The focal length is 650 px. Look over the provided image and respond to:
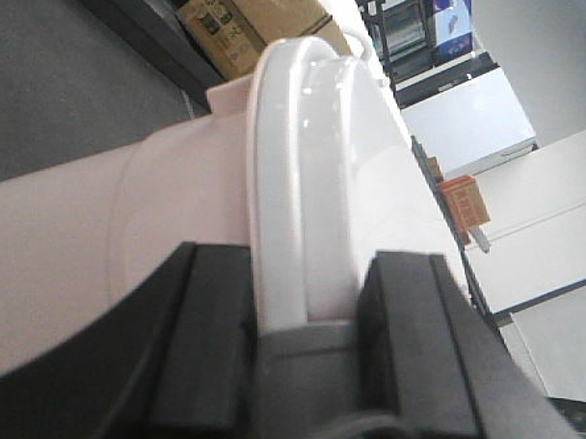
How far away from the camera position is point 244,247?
10.6cm

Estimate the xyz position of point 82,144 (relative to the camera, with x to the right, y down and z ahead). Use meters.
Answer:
(-0.267, -0.096, 0.825)

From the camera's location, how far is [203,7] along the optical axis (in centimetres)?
127.3

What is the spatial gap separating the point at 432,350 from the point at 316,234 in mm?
32

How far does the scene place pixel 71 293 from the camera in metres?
0.17

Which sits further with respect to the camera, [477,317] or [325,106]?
[325,106]

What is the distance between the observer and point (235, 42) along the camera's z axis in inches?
50.89

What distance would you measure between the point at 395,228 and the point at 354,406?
9.2cm

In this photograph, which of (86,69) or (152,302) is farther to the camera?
(86,69)

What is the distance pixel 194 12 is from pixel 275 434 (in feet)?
4.21

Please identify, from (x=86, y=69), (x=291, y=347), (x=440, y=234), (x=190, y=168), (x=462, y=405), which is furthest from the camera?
(x=86, y=69)

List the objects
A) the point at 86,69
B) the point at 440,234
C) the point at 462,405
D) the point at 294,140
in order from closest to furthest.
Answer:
the point at 462,405 → the point at 294,140 → the point at 440,234 → the point at 86,69

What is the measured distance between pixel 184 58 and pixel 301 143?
1160 mm

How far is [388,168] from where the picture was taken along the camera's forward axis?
0.18 m

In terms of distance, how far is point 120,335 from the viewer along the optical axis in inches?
3.31

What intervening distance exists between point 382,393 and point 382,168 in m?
0.10

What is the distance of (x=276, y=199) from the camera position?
4.51 inches

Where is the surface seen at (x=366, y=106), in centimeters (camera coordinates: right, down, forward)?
(1.8, -2.8, 15.6)

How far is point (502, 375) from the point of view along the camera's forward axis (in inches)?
3.21

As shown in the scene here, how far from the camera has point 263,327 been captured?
0.10m

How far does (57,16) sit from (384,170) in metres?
0.86

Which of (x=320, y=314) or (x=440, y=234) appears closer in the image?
(x=320, y=314)

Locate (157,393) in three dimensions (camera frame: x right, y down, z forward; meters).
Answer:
(-0.016, 0.020, 0.079)
